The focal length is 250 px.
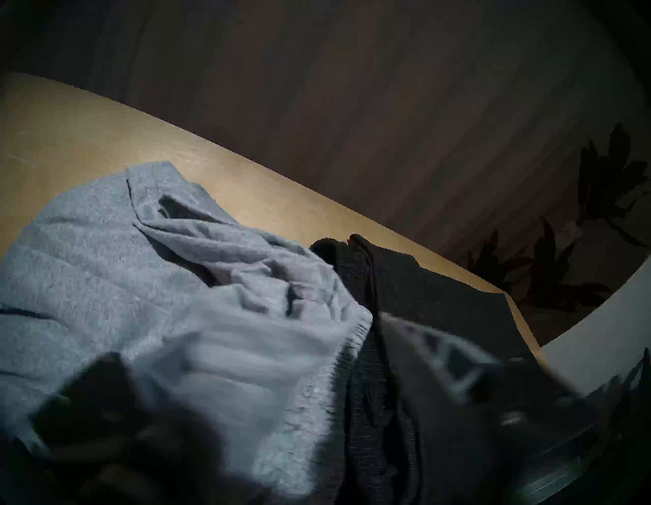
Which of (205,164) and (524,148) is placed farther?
(524,148)

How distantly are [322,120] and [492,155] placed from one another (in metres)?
0.675

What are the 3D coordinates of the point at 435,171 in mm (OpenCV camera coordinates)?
(438, -304, 912)

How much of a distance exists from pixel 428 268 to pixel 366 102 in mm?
589

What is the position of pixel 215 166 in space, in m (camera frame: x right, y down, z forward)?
(-0.116, -0.094, 0.264)

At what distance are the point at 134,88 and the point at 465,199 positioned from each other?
1.274 meters

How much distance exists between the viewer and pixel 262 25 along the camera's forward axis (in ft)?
1.852

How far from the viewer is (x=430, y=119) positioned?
2.537 ft

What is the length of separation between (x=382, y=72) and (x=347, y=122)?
0.178m

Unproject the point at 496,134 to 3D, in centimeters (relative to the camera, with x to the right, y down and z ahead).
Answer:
(64.6, -42.9, 81.7)

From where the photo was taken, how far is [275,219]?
0.260m

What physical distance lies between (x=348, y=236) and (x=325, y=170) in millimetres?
623

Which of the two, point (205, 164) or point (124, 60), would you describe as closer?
point (205, 164)

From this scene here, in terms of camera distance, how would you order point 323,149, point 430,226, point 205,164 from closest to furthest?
1. point 205,164
2. point 323,149
3. point 430,226

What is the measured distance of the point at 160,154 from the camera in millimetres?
226

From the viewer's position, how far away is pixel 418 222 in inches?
42.78

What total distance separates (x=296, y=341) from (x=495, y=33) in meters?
0.998

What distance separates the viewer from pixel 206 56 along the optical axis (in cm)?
59.7

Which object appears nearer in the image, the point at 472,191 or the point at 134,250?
the point at 134,250

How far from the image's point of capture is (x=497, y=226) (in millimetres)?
1156

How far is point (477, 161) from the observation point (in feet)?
2.935

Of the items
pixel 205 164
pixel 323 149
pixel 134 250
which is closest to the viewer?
pixel 134 250

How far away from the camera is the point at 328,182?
92.1 cm
